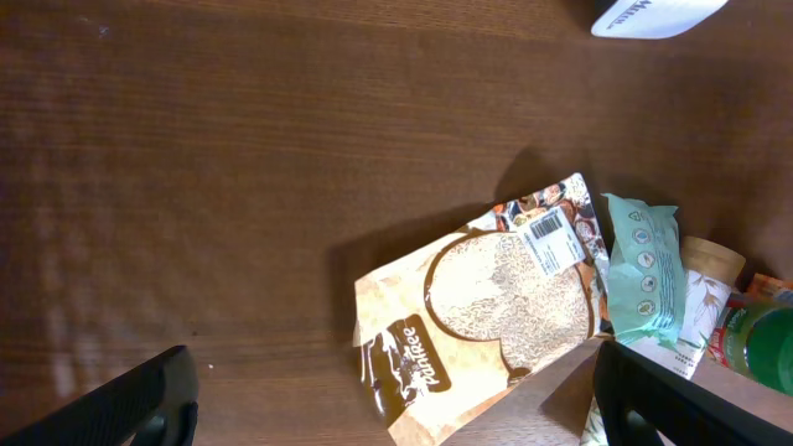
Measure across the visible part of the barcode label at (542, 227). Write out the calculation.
True span ≈ 2.4 cm
Opposite edges: (533, 232), (559, 219)
Span in pixels = √((559 − 533)² + (232 − 219)²) = 29 px
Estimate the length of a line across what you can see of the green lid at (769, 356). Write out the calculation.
True span ≈ 5.4 cm
Opposite edges: (769, 314), (769, 385)
Span in pixels = 385 − 314 = 71 px
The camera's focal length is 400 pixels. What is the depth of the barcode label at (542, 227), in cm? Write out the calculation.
Distance from the camera = focal length × true span / span in pixels = 400 × 2.4 / 29 = 33.1 cm
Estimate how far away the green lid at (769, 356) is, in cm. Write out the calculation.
Distance from the camera = focal length × true span / span in pixels = 400 × 5.4 / 71 = 30.4 cm
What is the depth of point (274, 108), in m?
0.310
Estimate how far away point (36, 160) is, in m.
0.287
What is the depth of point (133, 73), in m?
0.293
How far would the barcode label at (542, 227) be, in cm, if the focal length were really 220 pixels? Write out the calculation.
Distance from the camera = focal length × true span / span in pixels = 220 × 2.4 / 29 = 18.2 cm
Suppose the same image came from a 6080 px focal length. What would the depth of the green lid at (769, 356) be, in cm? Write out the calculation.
Distance from the camera = focal length × true span / span in pixels = 6080 × 5.4 / 71 = 462.4 cm
